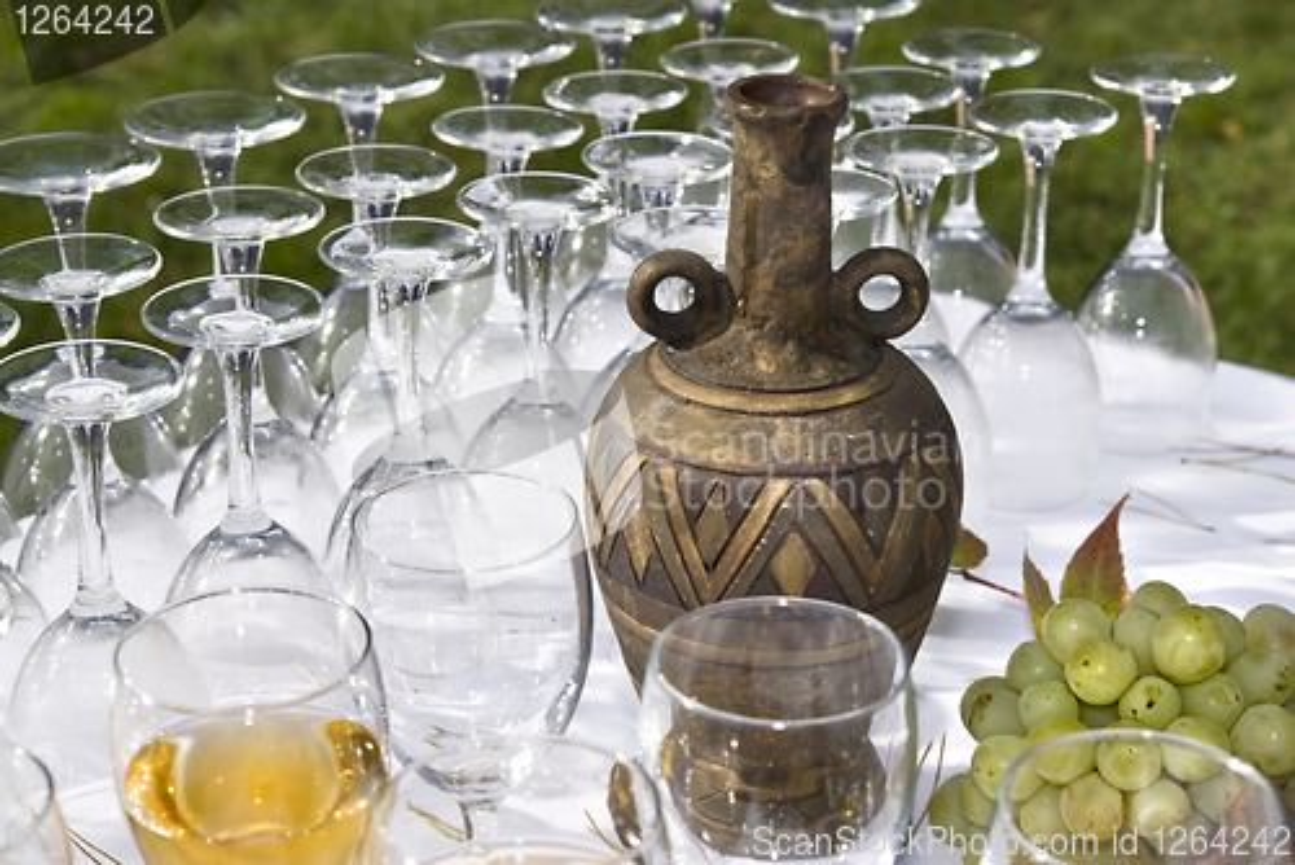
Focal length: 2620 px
Q: depth of the surface at column 780, row 687
A: 77.6 cm
Q: From where this photo was taken, how far away is the brown glazed pottery?
A: 83.3 cm
Q: Verify: the wine glass stem at column 91, row 521 has smaller depth from the camera than the surface at column 633, row 14.
A: yes
Q: The upside-down wine glass at column 1034, row 325 and the jug handle at column 690, row 317: distance?
A: 28.9 cm
Q: Looking at this photo, what's the depth of the upside-down wine glass at column 1034, row 325?
A: 109.4 cm
Q: closer one? the wine glass rim at column 255, row 705 / the jug handle at column 690, row 317
A: the wine glass rim
